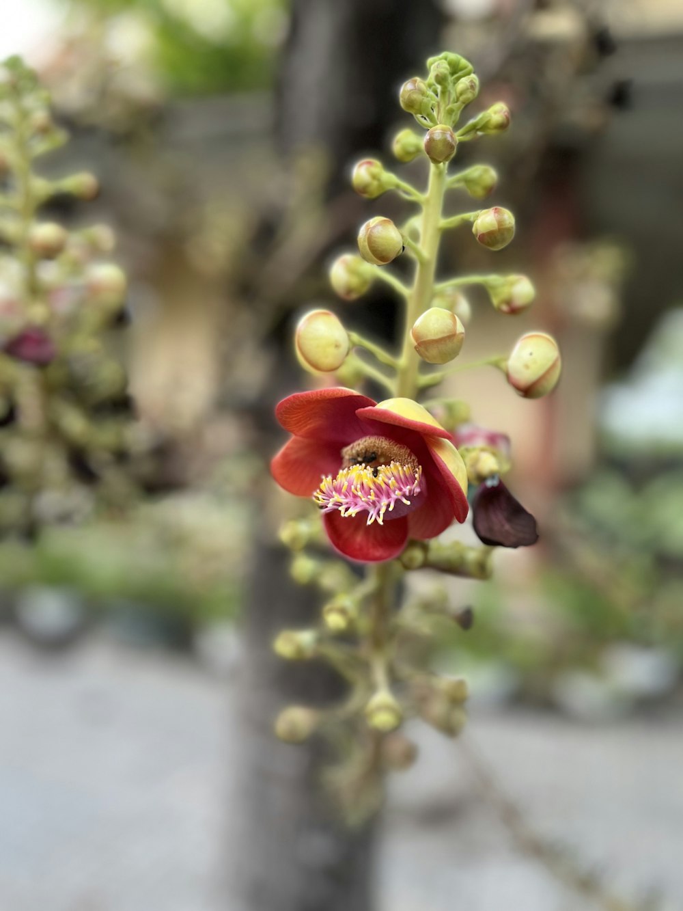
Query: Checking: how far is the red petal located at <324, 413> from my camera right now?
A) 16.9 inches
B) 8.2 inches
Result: A
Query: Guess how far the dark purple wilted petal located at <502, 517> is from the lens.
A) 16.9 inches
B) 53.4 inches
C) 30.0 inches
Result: A
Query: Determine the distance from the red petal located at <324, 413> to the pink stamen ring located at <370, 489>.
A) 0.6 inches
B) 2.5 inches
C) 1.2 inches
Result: C
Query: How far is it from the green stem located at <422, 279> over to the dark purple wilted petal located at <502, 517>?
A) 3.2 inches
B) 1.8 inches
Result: A
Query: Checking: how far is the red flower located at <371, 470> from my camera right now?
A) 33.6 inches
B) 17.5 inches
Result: B
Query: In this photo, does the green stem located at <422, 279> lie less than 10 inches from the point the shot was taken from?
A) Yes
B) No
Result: B
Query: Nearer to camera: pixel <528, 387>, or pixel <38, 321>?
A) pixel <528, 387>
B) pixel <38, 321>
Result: A
